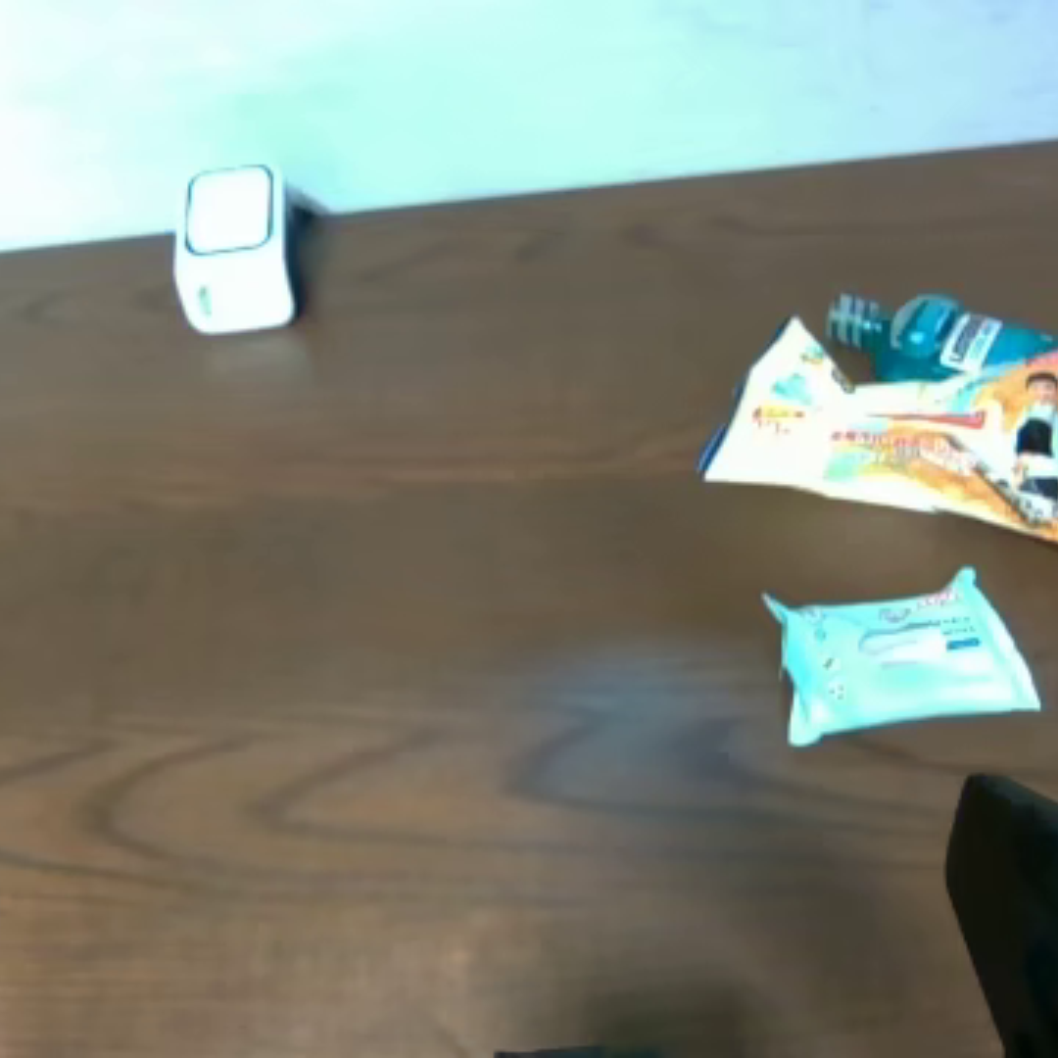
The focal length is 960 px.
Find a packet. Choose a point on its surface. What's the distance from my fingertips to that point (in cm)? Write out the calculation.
Where the fingertips would meet: at (435, 874), depth ≈ 9.5 cm
Packet: at (906, 659), depth ≈ 48.7 cm
Ahead = object depth - fingertip depth = 48.7 - 9.5 = 39.2 cm
Right of the fingertips ≈ 24.1 cm
Down from the fingertips ≈ 3.5 cm
Distance = √(ahead² + right² + down²) = √(39.2² + 24.1² + 3.5²) = 46.1 cm
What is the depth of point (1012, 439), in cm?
52.2
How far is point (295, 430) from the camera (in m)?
0.697
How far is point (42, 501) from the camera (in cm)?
68.6
